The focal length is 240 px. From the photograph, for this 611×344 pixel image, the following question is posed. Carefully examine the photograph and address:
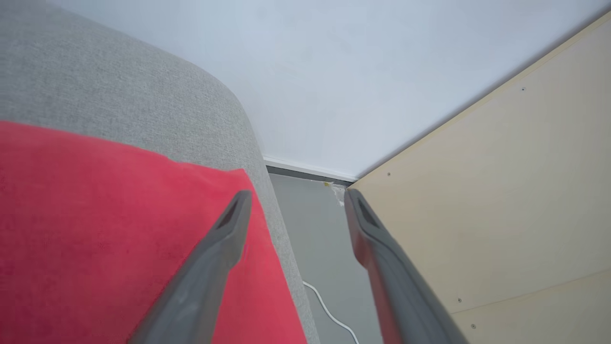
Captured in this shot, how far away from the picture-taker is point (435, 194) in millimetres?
777

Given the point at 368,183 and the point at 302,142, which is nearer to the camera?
the point at 302,142

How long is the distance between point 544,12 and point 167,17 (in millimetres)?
818

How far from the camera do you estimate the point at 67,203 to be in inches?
3.72

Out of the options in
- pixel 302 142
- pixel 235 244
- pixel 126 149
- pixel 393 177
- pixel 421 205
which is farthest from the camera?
pixel 393 177

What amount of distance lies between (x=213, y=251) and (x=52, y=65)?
197 millimetres

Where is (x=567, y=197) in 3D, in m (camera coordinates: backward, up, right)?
(-0.518, -0.018, 0.610)

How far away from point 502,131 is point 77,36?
893mm

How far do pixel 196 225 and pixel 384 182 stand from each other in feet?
2.937

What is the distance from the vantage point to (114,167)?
0.377 ft

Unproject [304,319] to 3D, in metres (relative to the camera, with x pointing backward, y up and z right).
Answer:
(-0.191, -0.107, -0.002)

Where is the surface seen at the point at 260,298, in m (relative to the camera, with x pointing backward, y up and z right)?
(-0.153, -0.072, -0.030)

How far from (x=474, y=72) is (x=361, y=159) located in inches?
17.00

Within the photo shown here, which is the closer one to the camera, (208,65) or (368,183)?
(208,65)

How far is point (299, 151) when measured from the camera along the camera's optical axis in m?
0.737

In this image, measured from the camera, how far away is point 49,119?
0.438 ft

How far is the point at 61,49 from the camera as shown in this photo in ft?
0.537

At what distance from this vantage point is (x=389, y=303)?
0.064 metres

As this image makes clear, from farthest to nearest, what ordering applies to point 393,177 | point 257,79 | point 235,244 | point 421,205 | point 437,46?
point 393,177 → point 421,205 → point 437,46 → point 257,79 → point 235,244

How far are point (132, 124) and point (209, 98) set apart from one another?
11.5 centimetres

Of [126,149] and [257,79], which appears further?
[257,79]

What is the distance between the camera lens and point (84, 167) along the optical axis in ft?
0.343

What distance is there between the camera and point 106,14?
11.70 inches
